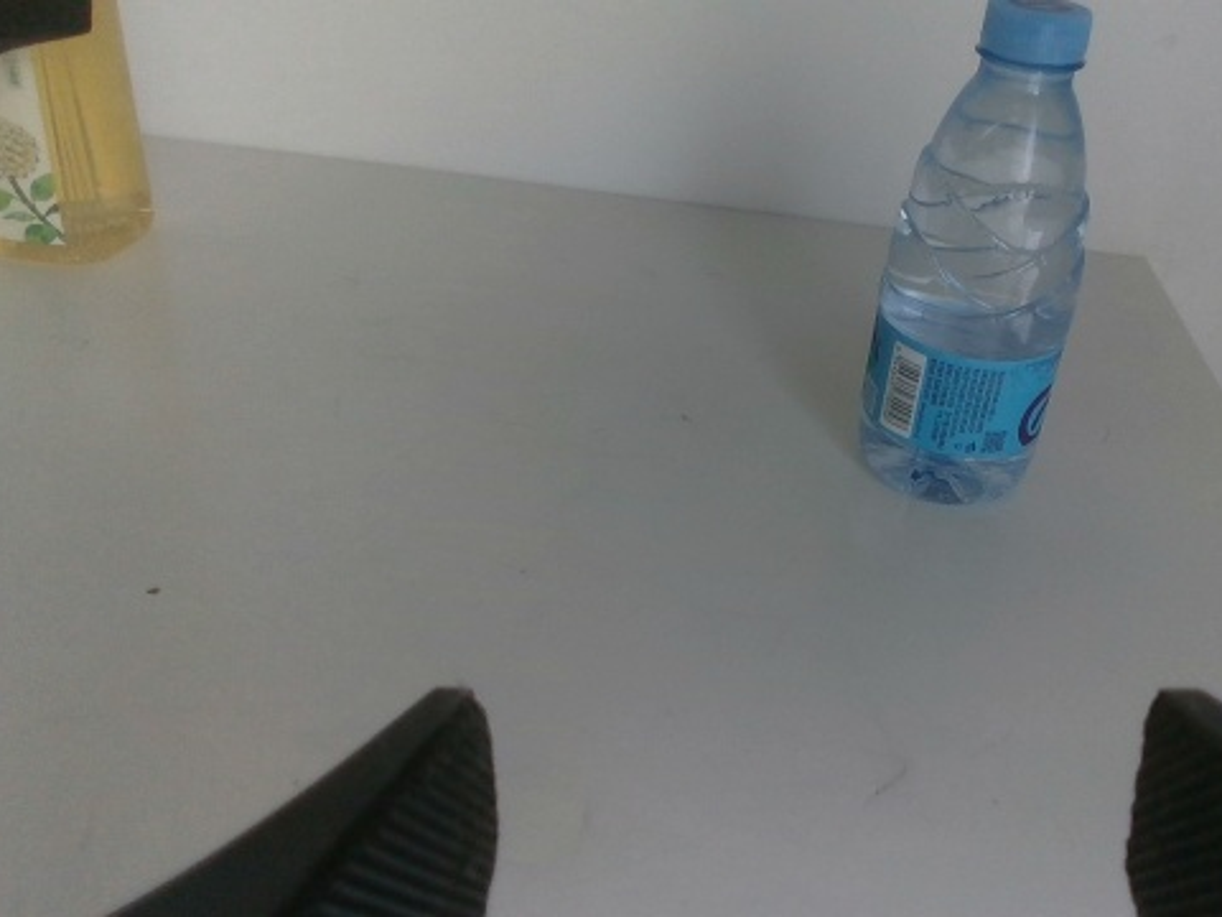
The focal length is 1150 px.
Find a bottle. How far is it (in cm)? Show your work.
Pixel: (983, 263)
Edge pixels: (896, 227), (1080, 270)
Apparent span = √((1080 - 896)² + (270 - 227)²) = 189 px
True span ≈ 6.1 cm
Depth = focal length × true span / apparent span = 1150 × 6.1 / 189 = 37.1 cm
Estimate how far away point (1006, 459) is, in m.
0.401
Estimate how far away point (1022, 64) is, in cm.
33.0
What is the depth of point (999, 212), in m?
0.358
